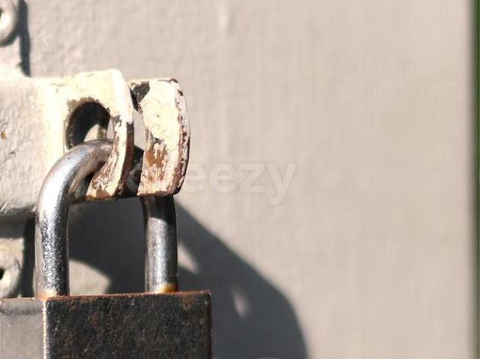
(1) Edge to edge, how wide is the metal shackle loop at (x=60, y=214)? I need it in mm.
Solution: Roughly 39 millimetres
